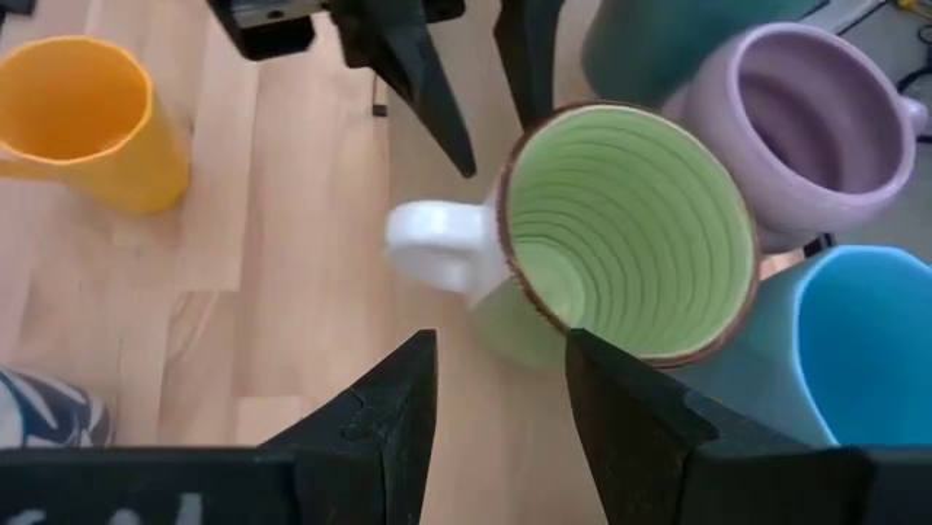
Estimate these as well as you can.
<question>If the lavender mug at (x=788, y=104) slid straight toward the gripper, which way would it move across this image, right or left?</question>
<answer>left</answer>
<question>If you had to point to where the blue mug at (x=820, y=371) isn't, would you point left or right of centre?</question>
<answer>left</answer>
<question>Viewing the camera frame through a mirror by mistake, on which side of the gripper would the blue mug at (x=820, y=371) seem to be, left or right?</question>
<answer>left</answer>
